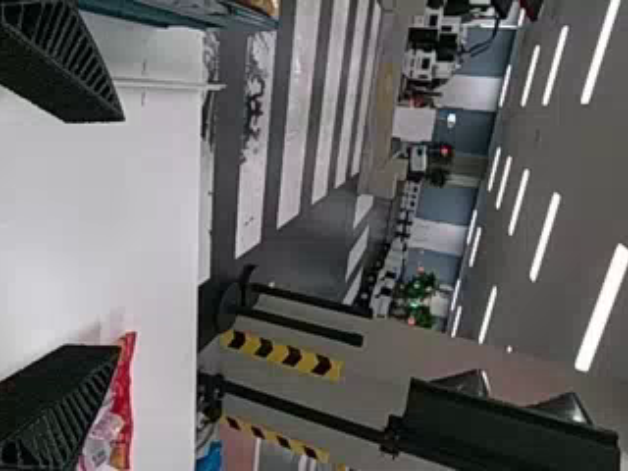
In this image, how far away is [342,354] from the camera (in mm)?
2714

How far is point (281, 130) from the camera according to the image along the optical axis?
10.119 feet

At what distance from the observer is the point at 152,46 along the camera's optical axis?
502 mm

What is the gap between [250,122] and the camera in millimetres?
2550

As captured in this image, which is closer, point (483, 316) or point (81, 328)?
point (81, 328)

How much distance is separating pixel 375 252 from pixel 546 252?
5.749 metres

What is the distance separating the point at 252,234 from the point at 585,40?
19.074 ft

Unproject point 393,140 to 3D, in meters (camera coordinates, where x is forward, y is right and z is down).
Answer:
(9.243, 1.662, -2.032)

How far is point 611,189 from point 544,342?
195.2 cm

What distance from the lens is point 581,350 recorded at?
4053 millimetres

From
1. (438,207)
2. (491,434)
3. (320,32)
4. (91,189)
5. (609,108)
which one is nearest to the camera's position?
(91,189)

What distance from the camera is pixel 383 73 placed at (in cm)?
660.2

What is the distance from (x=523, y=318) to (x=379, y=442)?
5349 mm

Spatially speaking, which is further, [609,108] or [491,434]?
[609,108]

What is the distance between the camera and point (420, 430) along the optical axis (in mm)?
1713

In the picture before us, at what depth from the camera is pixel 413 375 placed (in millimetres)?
2594

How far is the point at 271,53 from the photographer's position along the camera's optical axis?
8.683 ft

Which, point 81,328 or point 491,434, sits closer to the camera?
point 81,328

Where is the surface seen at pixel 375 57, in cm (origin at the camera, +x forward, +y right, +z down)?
(600.8, 84.5, -248.2)

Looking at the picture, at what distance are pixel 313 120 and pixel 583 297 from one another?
315.0 cm

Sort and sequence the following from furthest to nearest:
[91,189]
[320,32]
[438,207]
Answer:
1. [438,207]
2. [320,32]
3. [91,189]

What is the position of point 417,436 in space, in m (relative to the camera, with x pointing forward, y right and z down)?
(1.706, 0.398, 0.789)

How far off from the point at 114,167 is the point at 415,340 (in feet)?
9.139
